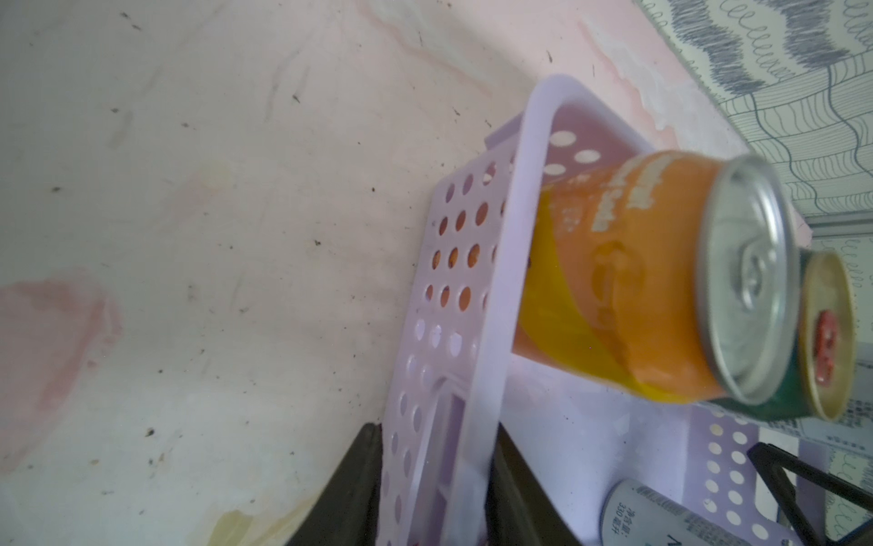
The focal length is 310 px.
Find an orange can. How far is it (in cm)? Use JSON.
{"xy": [662, 279], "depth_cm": 6.6}
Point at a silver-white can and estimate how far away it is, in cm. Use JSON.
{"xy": [641, 518], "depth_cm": 21.1}
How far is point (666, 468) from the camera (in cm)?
27.3
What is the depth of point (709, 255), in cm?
6.2
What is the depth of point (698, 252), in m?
0.063
